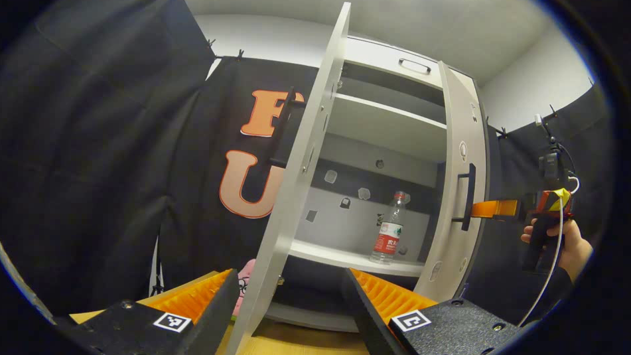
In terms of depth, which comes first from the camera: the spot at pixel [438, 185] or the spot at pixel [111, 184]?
spot at pixel [111, 184]
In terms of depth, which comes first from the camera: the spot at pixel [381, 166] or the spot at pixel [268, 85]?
spot at pixel [381, 166]
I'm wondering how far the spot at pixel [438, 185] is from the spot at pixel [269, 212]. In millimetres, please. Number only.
708
